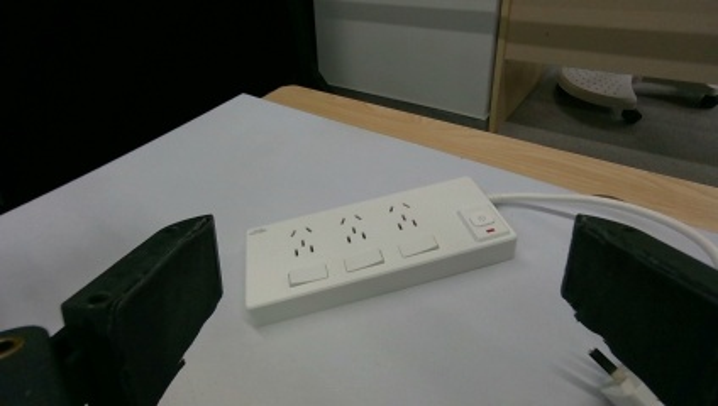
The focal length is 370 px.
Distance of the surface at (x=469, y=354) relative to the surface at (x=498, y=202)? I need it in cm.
15.4 cm.
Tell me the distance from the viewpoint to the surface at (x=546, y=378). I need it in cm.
22.6 cm.
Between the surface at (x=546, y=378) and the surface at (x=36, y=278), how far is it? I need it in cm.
43.9 cm.
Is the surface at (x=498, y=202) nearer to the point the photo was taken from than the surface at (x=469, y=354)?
No.
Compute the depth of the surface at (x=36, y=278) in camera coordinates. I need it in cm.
34.6 cm.
